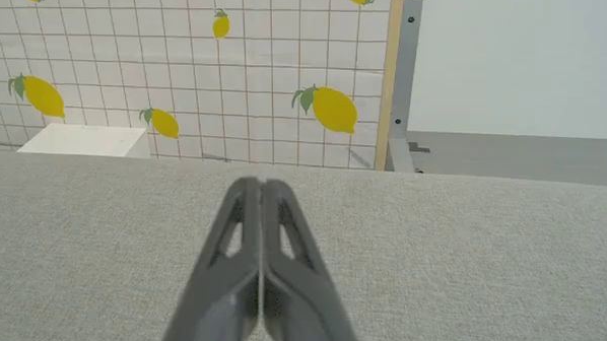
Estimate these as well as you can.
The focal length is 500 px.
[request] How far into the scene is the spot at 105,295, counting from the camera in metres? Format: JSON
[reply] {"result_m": 0.293}
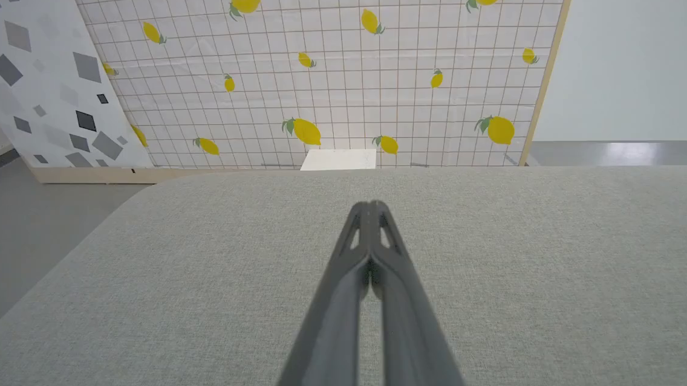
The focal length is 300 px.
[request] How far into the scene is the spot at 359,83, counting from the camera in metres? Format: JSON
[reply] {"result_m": 0.850}
